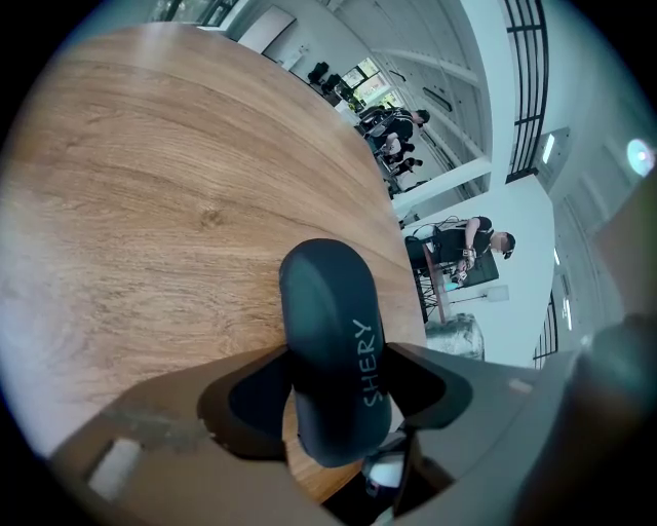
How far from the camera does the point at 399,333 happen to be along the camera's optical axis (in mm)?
255

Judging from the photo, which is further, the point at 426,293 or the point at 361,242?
the point at 426,293

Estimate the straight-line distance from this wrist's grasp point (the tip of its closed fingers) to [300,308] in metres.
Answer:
0.040

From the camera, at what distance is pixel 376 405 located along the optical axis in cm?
8.4

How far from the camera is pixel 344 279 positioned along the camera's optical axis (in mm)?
108

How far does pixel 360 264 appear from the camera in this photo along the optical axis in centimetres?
11.6

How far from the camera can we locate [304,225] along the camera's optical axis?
0.534 ft

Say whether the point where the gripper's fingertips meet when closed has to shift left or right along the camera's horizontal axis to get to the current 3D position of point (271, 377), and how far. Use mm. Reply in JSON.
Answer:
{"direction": "left", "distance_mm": 45}

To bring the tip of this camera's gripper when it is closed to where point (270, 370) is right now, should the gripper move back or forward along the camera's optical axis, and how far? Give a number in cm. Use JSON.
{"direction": "back", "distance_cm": 3.1}

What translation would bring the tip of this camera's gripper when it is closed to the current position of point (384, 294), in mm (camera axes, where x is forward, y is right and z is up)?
(140, 77, 8)

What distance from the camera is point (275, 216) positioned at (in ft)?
0.453

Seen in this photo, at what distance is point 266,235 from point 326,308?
80 mm

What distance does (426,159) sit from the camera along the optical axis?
3529mm

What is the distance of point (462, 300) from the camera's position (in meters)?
2.423

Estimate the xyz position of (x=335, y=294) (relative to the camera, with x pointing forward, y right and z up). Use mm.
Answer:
(102, 1, -18)

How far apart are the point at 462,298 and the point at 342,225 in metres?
3.354

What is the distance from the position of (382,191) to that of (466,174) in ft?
9.895

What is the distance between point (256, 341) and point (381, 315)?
18.2 cm

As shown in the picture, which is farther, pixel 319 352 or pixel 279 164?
pixel 279 164

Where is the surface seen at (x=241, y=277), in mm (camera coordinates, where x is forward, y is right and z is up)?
(101, -65, -8)

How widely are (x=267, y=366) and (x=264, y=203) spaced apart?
5.17 inches

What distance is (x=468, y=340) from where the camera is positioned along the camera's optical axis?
132.0 centimetres

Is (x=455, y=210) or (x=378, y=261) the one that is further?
(x=455, y=210)

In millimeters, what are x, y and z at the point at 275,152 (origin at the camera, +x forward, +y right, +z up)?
(160, -71, 142)

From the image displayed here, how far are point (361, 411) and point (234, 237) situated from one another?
0.152m

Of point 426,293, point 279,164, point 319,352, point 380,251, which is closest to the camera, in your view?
point 319,352

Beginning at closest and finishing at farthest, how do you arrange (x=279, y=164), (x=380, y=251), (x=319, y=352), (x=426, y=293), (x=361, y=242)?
(x=319, y=352), (x=279, y=164), (x=361, y=242), (x=380, y=251), (x=426, y=293)
